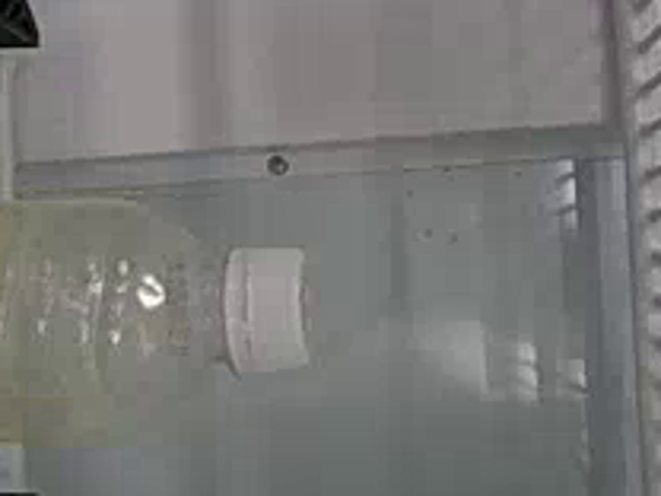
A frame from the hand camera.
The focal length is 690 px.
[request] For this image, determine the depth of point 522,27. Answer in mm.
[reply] 301 millimetres
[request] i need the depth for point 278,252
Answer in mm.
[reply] 165 millimetres
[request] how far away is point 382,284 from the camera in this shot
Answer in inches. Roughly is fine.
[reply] 13 inches
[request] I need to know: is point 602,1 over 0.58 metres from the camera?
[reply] Nope
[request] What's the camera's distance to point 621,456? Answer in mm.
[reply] 309 millimetres
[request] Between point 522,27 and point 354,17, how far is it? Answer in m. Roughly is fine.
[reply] 0.07 metres
